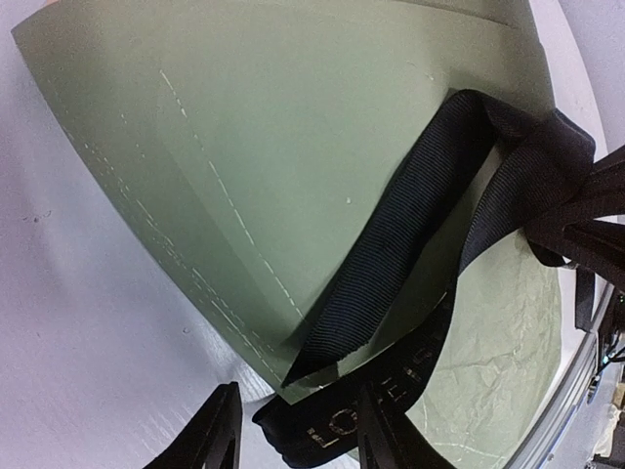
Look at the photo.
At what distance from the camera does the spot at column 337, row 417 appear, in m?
0.103
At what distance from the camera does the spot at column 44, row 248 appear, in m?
0.091
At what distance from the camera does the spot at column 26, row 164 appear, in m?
0.088
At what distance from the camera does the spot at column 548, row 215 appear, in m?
0.100
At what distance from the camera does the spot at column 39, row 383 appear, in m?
0.087
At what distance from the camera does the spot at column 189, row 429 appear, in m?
0.065
